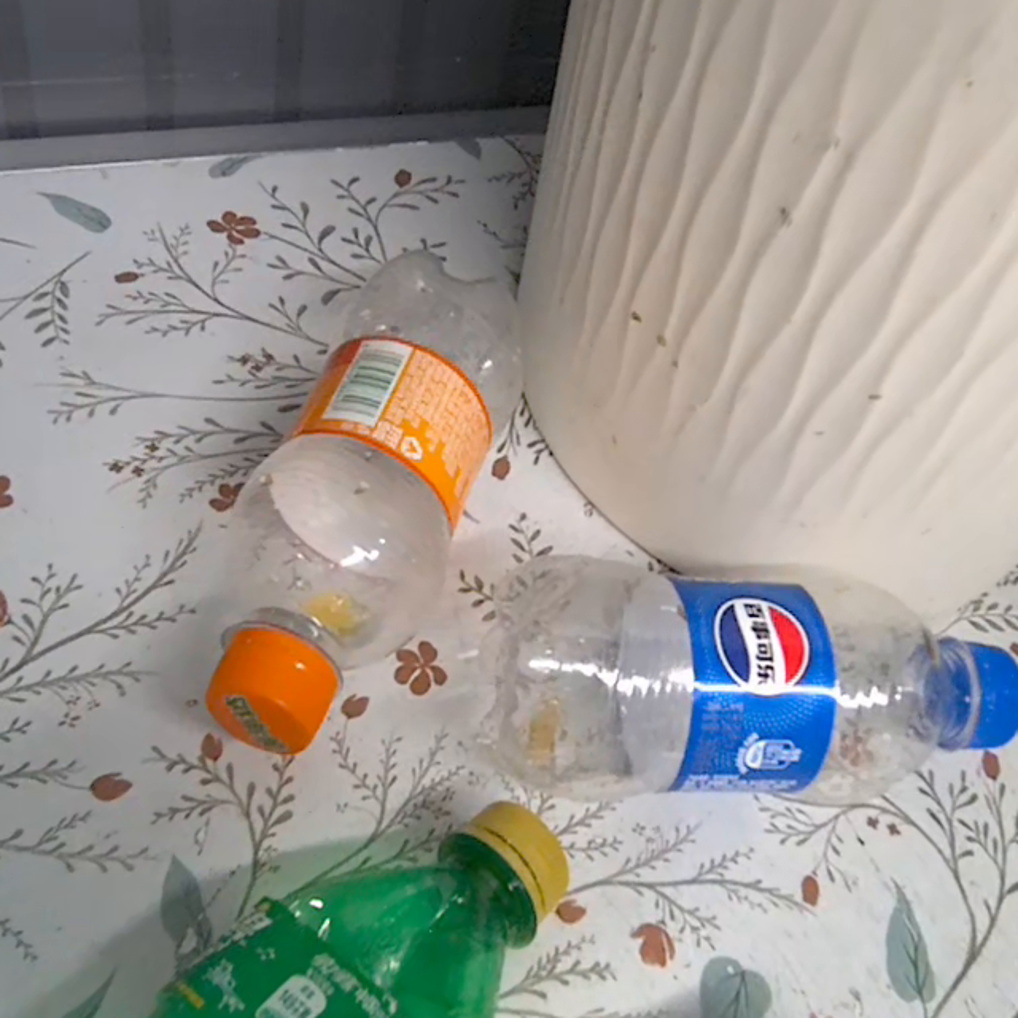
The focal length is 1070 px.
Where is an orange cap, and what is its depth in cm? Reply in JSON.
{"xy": [277, 681], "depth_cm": 26.6}
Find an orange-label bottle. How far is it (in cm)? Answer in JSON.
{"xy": [395, 396], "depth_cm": 30.5}
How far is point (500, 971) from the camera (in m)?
0.260
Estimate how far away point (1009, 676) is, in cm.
31.4
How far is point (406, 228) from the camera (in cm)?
44.0
